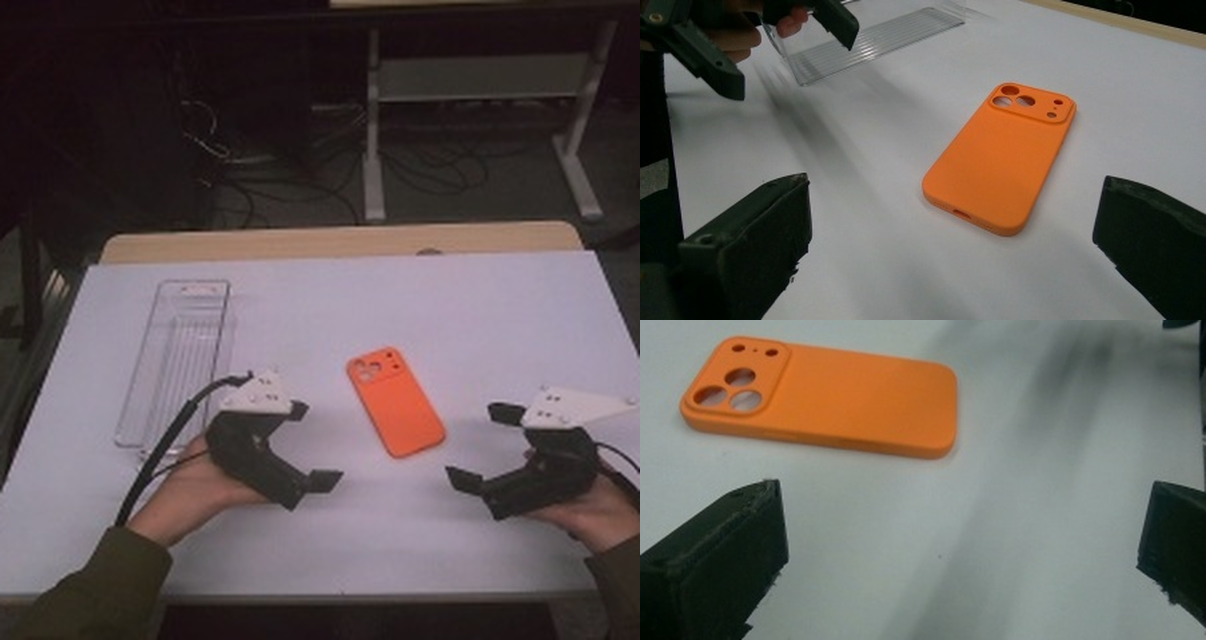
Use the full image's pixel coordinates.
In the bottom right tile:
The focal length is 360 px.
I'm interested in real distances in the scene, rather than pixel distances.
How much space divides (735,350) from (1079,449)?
0.739 feet

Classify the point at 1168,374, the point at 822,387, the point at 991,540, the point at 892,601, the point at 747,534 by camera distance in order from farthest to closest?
1. the point at 1168,374
2. the point at 822,387
3. the point at 991,540
4. the point at 892,601
5. the point at 747,534

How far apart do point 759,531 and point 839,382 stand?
6.23 inches

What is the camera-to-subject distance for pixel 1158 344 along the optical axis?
1.015 feet

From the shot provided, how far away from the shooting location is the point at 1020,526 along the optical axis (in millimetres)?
192

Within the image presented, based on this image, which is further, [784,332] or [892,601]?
[784,332]

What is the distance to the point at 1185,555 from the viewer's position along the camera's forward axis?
72mm

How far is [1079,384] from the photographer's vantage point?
265 millimetres

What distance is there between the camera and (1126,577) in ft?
0.60

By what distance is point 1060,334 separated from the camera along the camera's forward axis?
0.30 meters

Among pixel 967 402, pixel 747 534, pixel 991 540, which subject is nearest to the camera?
pixel 747 534

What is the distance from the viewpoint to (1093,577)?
0.594ft

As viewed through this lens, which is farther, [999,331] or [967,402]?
[999,331]

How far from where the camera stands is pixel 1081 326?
0.31 m

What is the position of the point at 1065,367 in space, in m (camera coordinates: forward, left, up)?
(0.274, -0.109, 0.087)

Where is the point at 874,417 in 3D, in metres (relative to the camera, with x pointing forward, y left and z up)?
(0.207, 0.027, 0.036)

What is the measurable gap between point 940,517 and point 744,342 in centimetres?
16.5

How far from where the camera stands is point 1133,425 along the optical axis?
9.72 inches

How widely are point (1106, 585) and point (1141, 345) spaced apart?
231mm

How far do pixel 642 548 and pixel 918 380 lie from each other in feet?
0.55

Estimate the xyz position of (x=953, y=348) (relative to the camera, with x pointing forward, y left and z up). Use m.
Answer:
(0.269, -0.023, 0.099)

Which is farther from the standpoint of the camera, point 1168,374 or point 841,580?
point 1168,374
